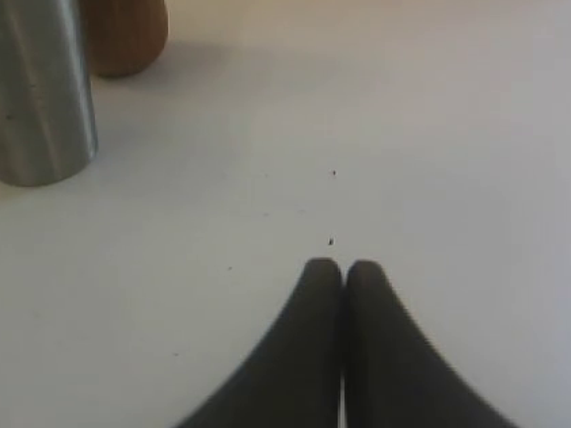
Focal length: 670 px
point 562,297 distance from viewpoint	307 mm
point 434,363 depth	85 mm
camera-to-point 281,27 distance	524 mm
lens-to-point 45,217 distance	359 mm
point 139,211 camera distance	359 mm
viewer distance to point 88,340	298 mm
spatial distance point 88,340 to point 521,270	199 mm
